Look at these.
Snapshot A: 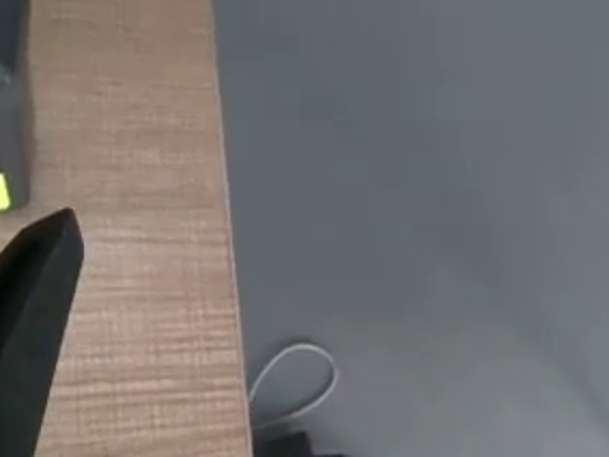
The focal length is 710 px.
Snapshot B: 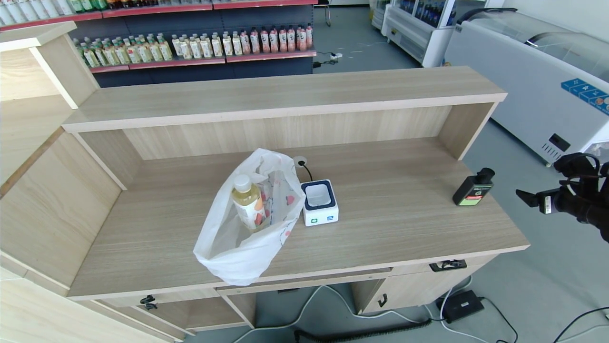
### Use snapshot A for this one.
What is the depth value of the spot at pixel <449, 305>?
115.1 cm

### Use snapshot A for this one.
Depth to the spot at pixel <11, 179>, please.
21.9 cm

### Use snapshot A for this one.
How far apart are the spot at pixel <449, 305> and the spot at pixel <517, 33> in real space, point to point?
59.1 cm

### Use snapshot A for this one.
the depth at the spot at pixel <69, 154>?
26.6 cm

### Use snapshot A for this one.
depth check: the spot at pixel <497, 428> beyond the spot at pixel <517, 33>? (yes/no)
no

